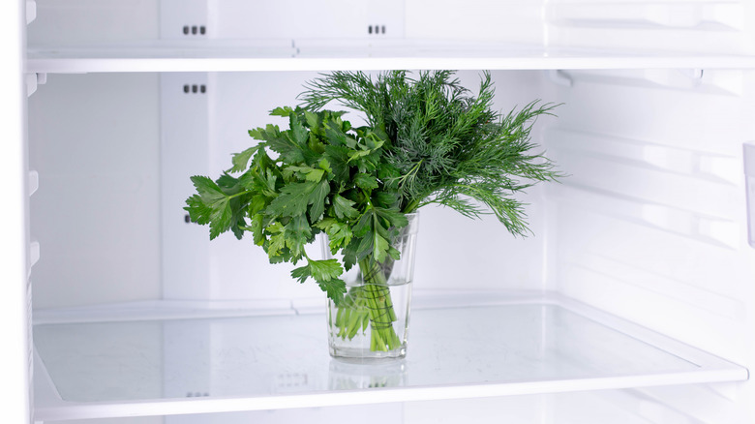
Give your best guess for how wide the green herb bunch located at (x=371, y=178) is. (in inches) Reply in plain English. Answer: The width across the green herb bunch located at (x=371, y=178) works out to 10.6 in.
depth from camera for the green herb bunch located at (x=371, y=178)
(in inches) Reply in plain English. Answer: The image puts the green herb bunch located at (x=371, y=178) at a depth of 38.7 in.
